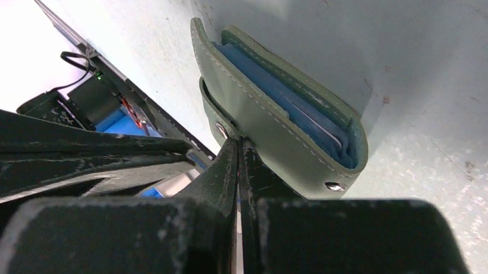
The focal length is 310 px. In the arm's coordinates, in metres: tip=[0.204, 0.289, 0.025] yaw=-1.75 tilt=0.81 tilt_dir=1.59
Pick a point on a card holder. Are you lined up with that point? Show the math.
Card holder: at (245, 114)
Spot straight below the gripper: (261, 122)
Gap right in the image ≈ 0.005 m (as if seen from straight overhead; perspective puts the point's pixel left of the landing spot)
Gap up in the image ≈ 0.038 m
Image right, in the arm's axes = (cos(yaw), sin(yaw)) = (cos(-1.75), sin(-1.75)) = (-0.178, -0.984)
Image up, in the arm's axes = (-sin(yaw), cos(yaw)) = (0.984, -0.178)
Move = gap right × image right + gap up × image up = 0.005 × (-0.178, -0.984) + 0.038 × (0.984, -0.178) = (0.037, -0.012) m
New position = tip + move = (0.204, 0.289) + (0.037, -0.012) = (0.241, 0.277) m
Length of the move = √(0.037² + (-0.012)²) = 0.039 m
Lined up (within 0.02 m)? 0.039 ≥ 0.02, so no
